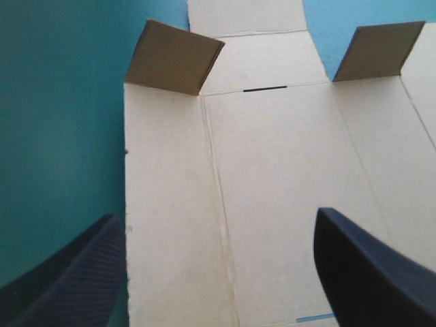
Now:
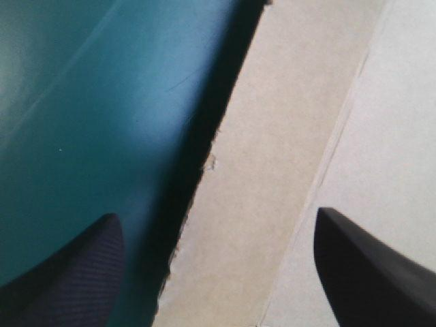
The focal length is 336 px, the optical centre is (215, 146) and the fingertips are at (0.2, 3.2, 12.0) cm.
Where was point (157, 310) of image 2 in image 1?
[129, 316]
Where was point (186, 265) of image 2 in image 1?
[139, 287]
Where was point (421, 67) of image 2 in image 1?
[245, 132]
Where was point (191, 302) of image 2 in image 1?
[155, 310]
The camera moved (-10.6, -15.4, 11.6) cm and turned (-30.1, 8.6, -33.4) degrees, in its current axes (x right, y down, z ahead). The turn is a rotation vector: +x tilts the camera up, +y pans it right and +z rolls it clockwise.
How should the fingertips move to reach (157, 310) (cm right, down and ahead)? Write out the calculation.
Same point in image 1: (129, 316)
Lens distortion: small
Without the rotation = (129, 316) rotated by (30.1, -8.6, 33.4) degrees = (53, 53)
Parallax in y = 53 - 310 = -257 px
Pixels from centre = 53 - 146 = -93 px
Depth = (focal length * move down - pixels from centre * move ahead) / parallax = (336 * (-15.4) - (-93) * 11.6) / (-257) = (-5174.4 - (-1078.8)) / (-257) = -4095.6 / (-257) = 15.9 cm
Right of the camera = (x - centre x) * depth / focal length = (157 - 215) * 15.9 / 336 = -2.7 cm
Down from the camera = (y - centre y) * depth / focal length = (310 - 146) * 15.9 / 336 = 7.8 cm
From the fingertips = (right, down, depth) - fingertips = (-2.7, 7.8, 15.9) - (0.2, 3.2, 12.0) = (-2.9, 4.6, 3.9) cm
Would the fingertips close on that exact spot? no
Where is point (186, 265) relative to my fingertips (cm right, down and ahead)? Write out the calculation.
Same point in image 1: (139, 287)
Lens distortion: small
Without the rotation = (139, 287) rotated by (30.1, -8.6, 33.4) degrees = (73, 34)
Parallax in y = 34 - 265 = -231 px
Pixels from centre = 34 - 146 = -112 px
Depth = (focal length * move down - pixels from centre * move ahead) / parallax = (336 * (-15.4) - (-112) * 11.6) / (-231) = (-5174.4 - (-1299.2)) / (-231) = -3875.2 / (-231) = 16.8 cm
Right of the camera = (x - centre x) * depth / focal length = (186 - 215) * 16.8 / 336 = -1.5 cm
Down from the camera = (y - centre y) * depth / focal length = (265 - 146) * 16.8 / 336 = 6.0 cm
From the fingertips = (right, down, depth) - fingertips = (-1.5, 6.0, 16.8) - (0.2, 3.2, 12.0) = (-1.7, 2.8, 4.8) cm
Would the fingertips close on that exact spot? no
